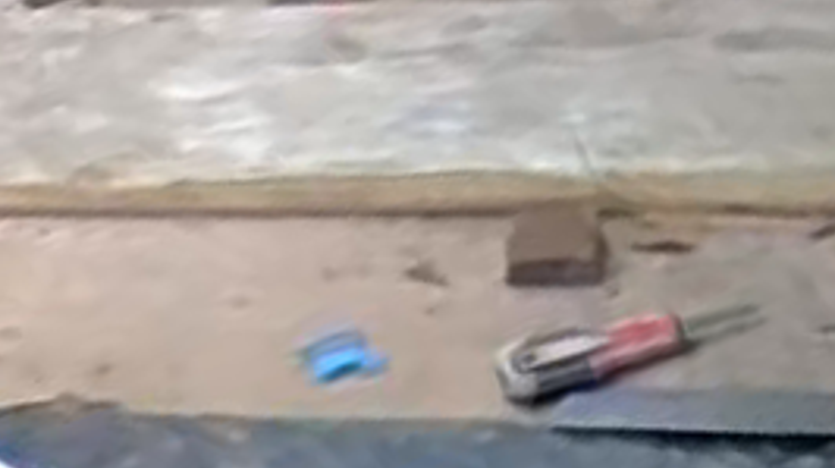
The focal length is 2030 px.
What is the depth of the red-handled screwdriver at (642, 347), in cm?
114.6
